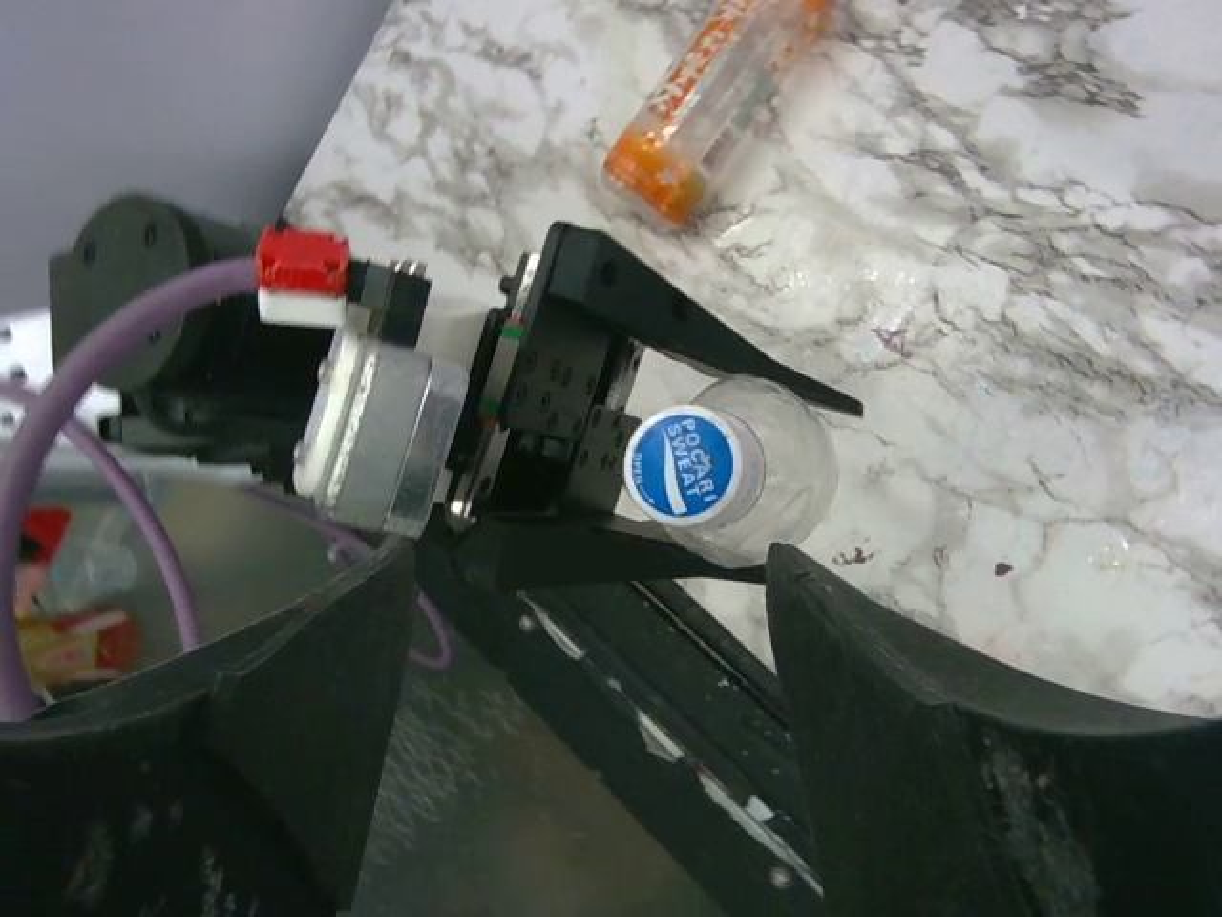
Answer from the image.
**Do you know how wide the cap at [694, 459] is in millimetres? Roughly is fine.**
33 millimeters.

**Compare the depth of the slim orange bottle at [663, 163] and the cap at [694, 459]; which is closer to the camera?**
The cap.

